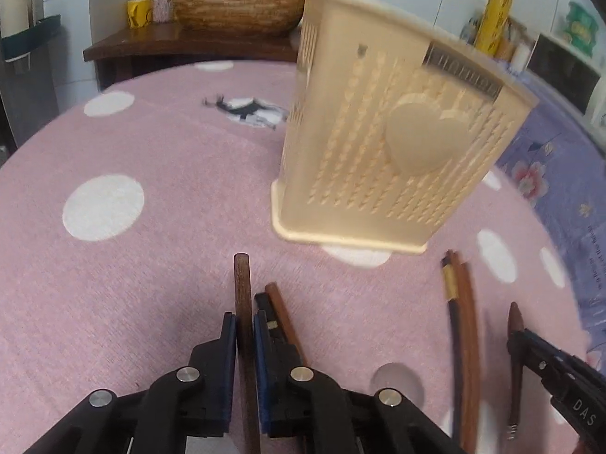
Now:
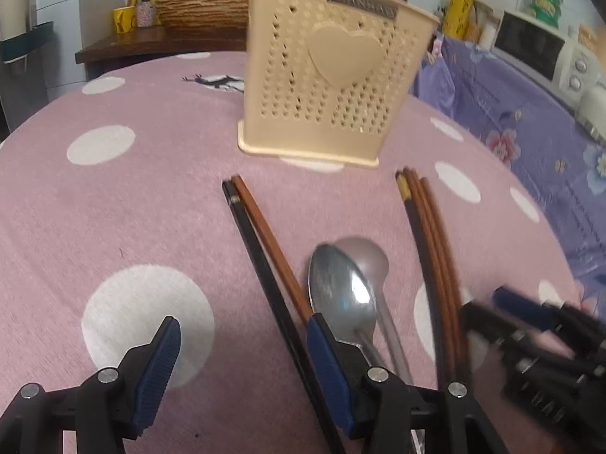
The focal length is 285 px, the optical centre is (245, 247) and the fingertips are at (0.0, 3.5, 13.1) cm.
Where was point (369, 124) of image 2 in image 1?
[430, 214]
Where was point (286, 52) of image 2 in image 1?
[356, 128]
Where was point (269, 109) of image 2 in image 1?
[319, 193]
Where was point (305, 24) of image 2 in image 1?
[388, 94]
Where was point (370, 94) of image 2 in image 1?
[440, 183]
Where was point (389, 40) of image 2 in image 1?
[482, 125]
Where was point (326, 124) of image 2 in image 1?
[381, 213]
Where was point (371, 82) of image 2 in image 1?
[446, 171]
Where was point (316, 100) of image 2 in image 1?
[377, 187]
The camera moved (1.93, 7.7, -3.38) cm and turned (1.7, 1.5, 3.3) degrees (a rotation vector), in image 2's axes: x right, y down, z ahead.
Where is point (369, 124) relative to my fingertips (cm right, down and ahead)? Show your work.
Same point in image 1: (430, 214)
Lens distortion: too large to triangulate
Estimated depth ≈ 20.5 cm
Right of the camera ≈ 10.4 cm
Down from the camera ≈ -10.3 cm
From the fingertips = (right, down, depth) - fingertips = (10.4, -10.3, 20.5) - (0.0, 3.5, 13.1) = (10.4, -13.8, 7.4) cm
Would closing now pinch that exact spot? no
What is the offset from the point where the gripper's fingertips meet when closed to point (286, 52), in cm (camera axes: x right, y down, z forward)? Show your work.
Same point in image 1: (356, 128)
Lens distortion: too large to triangulate
Estimated depth ≈ 16.0 cm
Right of the camera ≈ 2.8 cm
Down from the camera ≈ -13.4 cm
From the fingertips = (right, down, depth) - fingertips = (2.8, -13.4, 16.0) - (0.0, 3.5, 13.1) = (2.8, -16.9, 2.9) cm
Would closing now pinch that exact spot? no
